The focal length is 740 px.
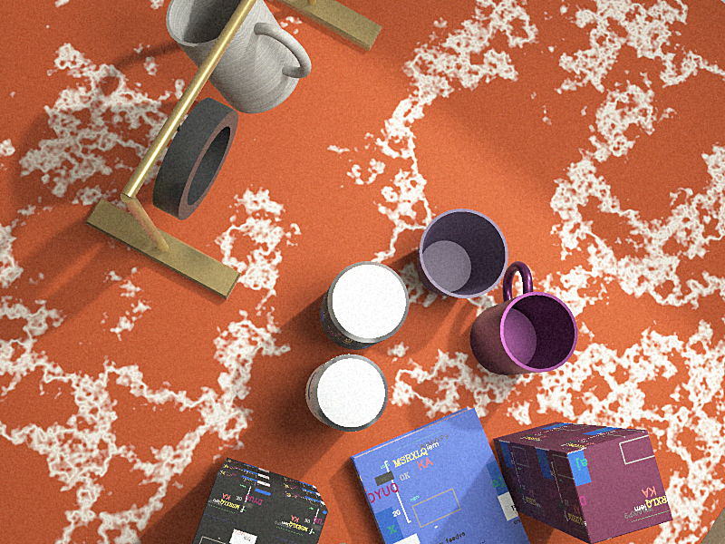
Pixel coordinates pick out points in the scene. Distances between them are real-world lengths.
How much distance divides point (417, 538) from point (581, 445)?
206 millimetres

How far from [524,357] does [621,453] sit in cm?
20.6

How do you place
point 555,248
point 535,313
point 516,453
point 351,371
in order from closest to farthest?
point 351,371
point 516,453
point 535,313
point 555,248

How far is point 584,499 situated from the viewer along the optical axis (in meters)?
0.577

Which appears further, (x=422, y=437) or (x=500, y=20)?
(x=500, y=20)

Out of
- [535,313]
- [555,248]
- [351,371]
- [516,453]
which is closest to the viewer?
[351,371]

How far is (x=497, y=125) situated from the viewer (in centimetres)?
82.6

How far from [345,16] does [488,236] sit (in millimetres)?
291

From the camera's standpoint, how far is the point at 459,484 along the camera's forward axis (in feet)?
2.383

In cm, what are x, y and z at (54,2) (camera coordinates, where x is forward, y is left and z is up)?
(78.5, 32.5, 28.5)

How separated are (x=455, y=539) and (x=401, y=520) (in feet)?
0.181

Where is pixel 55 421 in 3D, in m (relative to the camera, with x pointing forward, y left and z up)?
(0.717, 0.296, -0.144)

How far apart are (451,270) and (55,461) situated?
43.6cm

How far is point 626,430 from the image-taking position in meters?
0.617

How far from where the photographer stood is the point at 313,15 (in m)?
0.808

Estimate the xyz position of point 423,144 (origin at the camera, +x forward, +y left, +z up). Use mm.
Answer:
(811, -67, 139)

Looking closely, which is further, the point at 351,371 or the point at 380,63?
the point at 380,63

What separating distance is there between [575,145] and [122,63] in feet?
1.642

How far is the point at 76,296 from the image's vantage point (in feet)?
2.424

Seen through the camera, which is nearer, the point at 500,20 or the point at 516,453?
the point at 516,453

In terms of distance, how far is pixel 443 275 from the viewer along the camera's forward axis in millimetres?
786

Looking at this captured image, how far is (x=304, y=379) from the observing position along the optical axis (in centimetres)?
75.4

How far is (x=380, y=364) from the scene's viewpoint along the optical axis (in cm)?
76.6
